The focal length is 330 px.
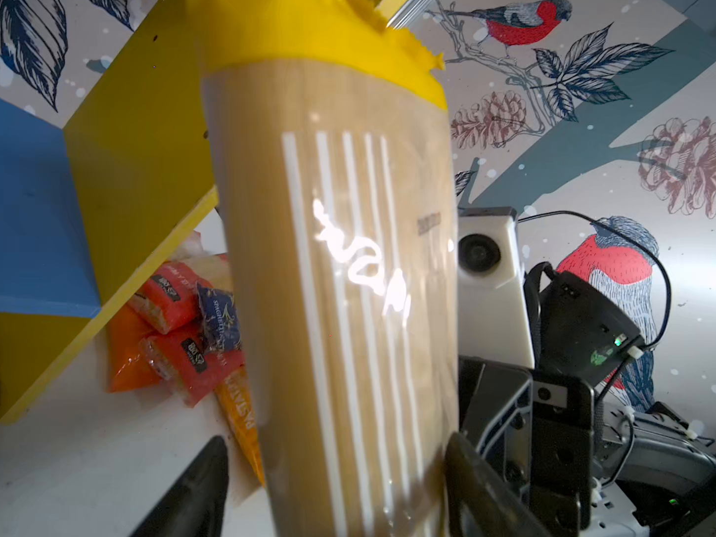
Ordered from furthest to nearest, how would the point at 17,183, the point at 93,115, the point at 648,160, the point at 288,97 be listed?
1. the point at 648,160
2. the point at 93,115
3. the point at 17,183
4. the point at 288,97

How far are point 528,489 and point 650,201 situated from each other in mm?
690

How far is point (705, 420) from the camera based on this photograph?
62.7 centimetres

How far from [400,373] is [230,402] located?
0.423 metres

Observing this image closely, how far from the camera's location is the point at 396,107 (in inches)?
2.85

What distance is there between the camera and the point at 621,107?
65.5cm

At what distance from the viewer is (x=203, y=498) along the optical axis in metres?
0.078

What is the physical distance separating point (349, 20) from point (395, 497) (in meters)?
0.092

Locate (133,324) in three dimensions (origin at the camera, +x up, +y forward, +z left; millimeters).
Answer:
(-59, 365, 258)

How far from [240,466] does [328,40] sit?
471 mm

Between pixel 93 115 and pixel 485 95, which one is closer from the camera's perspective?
pixel 93 115

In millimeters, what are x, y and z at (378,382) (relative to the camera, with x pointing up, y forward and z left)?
(-21, 68, -4)

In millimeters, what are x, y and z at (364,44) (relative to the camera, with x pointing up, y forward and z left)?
(42, 66, -1)

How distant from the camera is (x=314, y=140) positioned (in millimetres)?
57

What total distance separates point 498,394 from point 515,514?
9.4 cm

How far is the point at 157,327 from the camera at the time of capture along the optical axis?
36.1 centimetres

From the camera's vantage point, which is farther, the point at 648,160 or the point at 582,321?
the point at 648,160

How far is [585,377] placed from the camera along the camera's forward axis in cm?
23.9

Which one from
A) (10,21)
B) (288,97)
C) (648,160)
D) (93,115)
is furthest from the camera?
(648,160)

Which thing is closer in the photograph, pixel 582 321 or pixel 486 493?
pixel 486 493

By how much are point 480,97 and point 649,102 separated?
0.951 ft

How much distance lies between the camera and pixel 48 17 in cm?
38.8

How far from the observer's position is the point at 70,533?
0.810 feet
